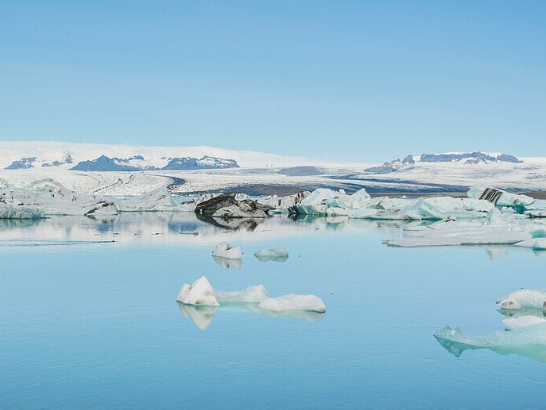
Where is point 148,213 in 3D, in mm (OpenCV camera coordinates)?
(-4587, 321, 26935)

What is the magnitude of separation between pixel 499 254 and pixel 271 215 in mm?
16181

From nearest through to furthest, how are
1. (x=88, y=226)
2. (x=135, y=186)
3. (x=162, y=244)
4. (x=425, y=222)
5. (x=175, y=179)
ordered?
1. (x=162, y=244)
2. (x=88, y=226)
3. (x=425, y=222)
4. (x=135, y=186)
5. (x=175, y=179)

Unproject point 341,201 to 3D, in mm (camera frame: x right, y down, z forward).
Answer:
(2685, -124, 29362)

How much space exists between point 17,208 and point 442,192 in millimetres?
61350

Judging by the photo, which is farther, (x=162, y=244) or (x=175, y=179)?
(x=175, y=179)

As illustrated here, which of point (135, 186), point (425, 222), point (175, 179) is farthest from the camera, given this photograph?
point (175, 179)

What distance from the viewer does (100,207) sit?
2436 cm

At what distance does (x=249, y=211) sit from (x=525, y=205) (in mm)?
10948

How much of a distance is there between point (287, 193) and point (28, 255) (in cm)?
4622

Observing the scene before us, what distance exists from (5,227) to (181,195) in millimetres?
39963

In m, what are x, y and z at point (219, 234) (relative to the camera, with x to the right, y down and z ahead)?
(-1.22, 0.67, 16.89)

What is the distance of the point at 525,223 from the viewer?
19.9m

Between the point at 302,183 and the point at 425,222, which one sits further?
the point at 302,183

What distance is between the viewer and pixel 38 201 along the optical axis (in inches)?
932

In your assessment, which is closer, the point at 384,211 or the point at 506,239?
the point at 506,239

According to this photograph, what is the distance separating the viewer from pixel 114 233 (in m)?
16.2

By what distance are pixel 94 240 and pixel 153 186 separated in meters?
37.8

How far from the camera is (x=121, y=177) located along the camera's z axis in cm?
5635

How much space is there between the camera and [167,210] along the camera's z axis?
27985 millimetres

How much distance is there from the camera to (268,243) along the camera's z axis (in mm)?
14685

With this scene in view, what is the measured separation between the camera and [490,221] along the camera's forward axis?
1822 cm

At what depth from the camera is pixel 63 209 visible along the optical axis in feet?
77.8
